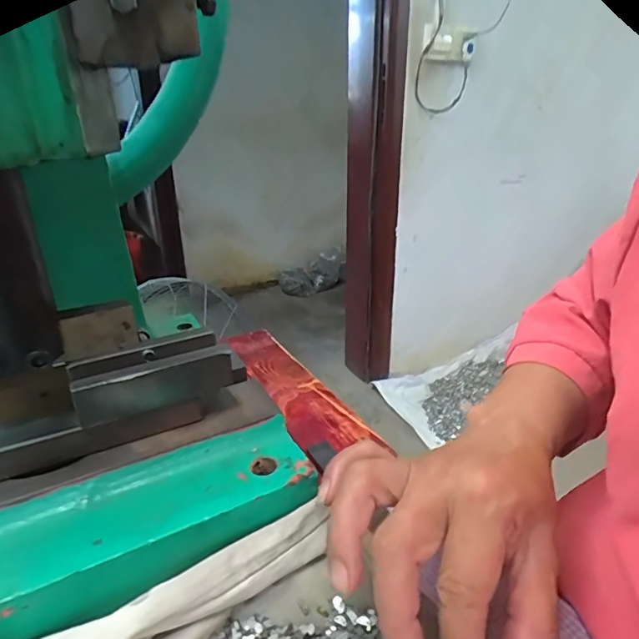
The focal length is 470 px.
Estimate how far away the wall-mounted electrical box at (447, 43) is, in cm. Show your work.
Edge pixels: (422, 43), (475, 43)
Actual span: about 15.7 cm
Apparent span = 475 - 422 = 53 px
Distance from the camera = focal length * actual span / apparent span = 470 * 15.7 / 53 = 139.2 cm
